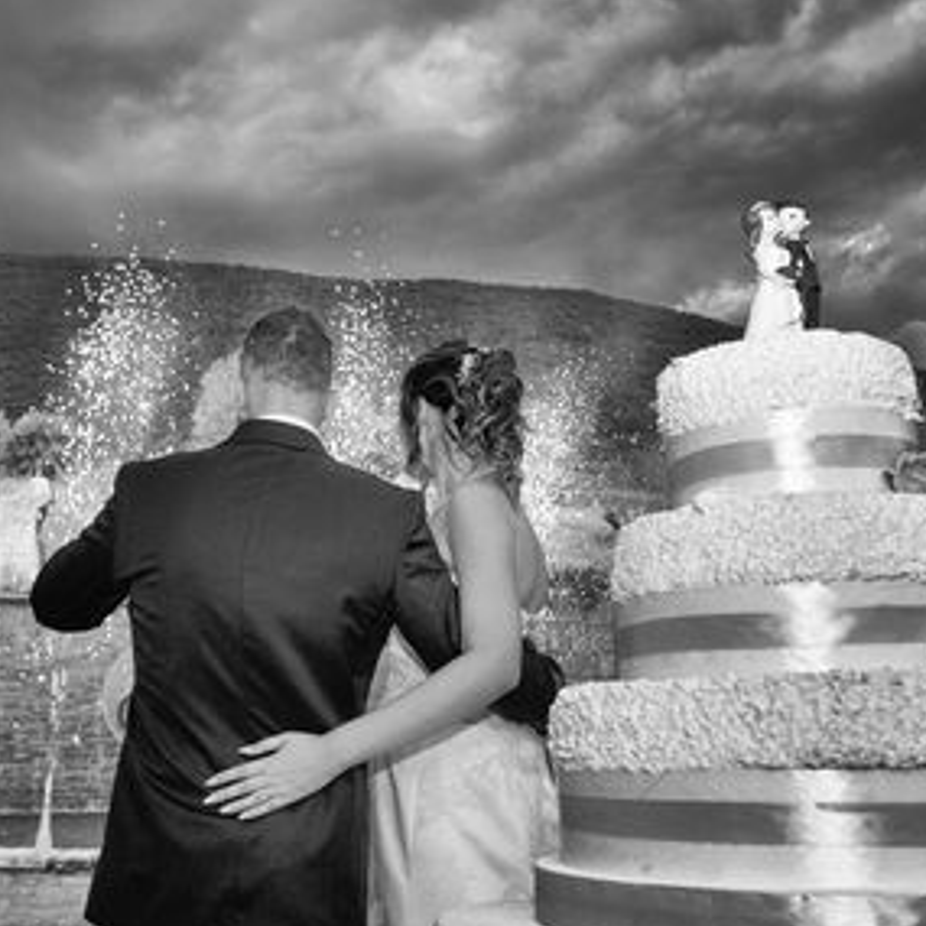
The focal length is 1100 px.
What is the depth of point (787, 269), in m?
1.959
